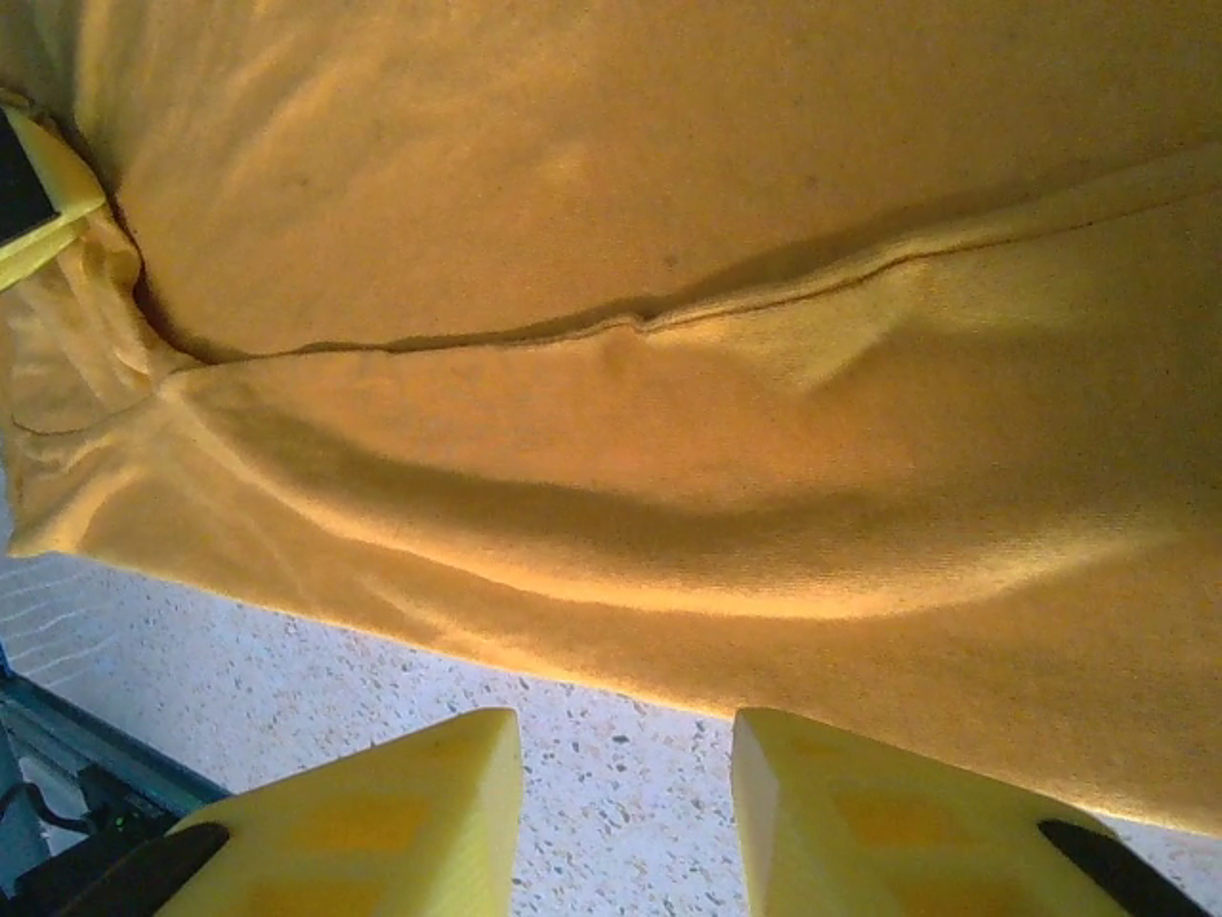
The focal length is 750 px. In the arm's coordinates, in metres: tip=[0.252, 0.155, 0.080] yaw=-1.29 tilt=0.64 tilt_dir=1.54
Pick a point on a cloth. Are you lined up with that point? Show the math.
Cloth: pixel (718, 358)
Spot straight below the gripper: (808, 579)
Error right in the picture ≈ -0.021 m
Error up in the picture ≈ 0.039 m
Picture right, in the arm's axes = (cos(yaw), sin(yaw)) = (cos(-1.29), sin(-1.29)) = (0.277, -0.961)
Picture up, in the arm's axes = (-sin(yaw), cos(yaw)) = (0.961, 0.277)
Move = error right × picture right + error up × picture up = -0.021 × (0.277, -0.961) + 0.039 × (0.961, 0.277) = (0.032, 0.031) m
New position = tip + move = (0.252, 0.155) + (0.032, 0.031) = (0.284, 0.186) m
Distance to move = √(0.032² + 0.031²) = 0.045 m
Lined up (within 0.02 m)? 0.045 ≥ 0.02, so no
